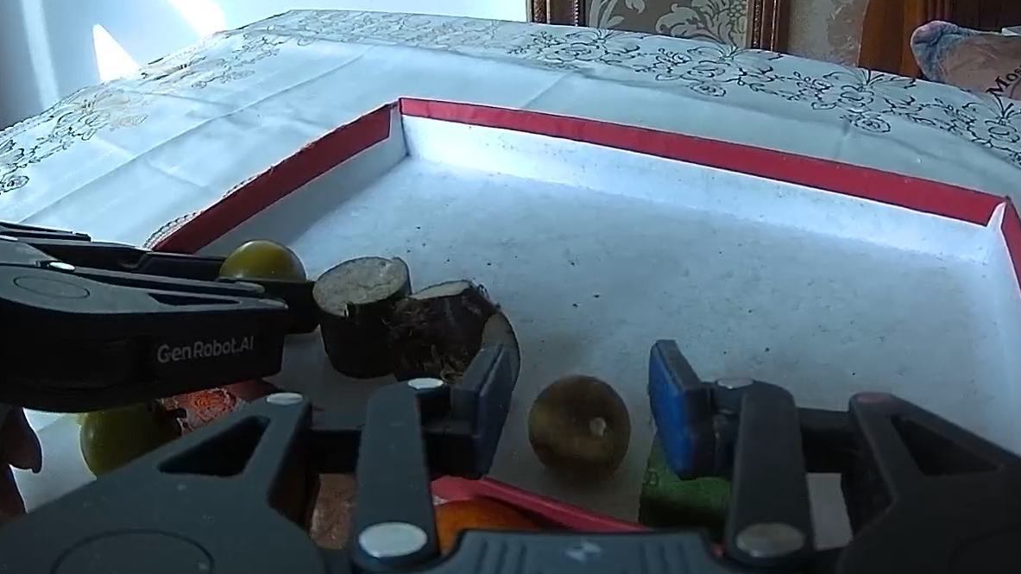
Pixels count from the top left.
Would you mind estimating how wide the brown round fruit is in cm? No need to be exact. 3
